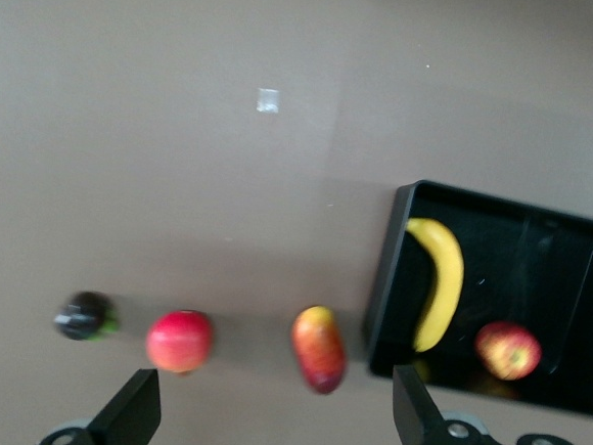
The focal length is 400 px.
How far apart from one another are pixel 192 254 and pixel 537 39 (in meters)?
0.545

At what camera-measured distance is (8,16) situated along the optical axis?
50.4cm

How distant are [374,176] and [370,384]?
0.304 meters

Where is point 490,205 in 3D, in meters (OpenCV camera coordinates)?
(0.245, -0.022, 0.494)

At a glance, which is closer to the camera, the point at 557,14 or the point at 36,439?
the point at 557,14

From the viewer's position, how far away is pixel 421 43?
0.516 m

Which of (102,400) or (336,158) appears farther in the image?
(102,400)

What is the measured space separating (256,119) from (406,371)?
439 mm

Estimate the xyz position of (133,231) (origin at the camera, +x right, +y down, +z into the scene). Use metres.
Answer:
(-0.222, 0.013, 0.542)

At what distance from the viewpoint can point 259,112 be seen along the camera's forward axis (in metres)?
0.524

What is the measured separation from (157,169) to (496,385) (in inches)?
20.72

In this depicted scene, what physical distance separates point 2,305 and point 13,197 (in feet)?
0.501

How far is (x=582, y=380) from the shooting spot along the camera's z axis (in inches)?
21.24

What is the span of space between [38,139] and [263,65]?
31.1 cm

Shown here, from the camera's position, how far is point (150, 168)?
531 mm

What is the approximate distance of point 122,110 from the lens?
1.708 feet

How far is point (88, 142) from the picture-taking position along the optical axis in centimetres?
52.5

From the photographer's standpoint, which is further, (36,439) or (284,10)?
(36,439)

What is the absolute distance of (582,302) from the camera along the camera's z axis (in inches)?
22.12

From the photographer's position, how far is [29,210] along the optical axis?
21.10 inches

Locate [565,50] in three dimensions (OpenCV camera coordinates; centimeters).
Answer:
(36.0, -22.9, 52.0)
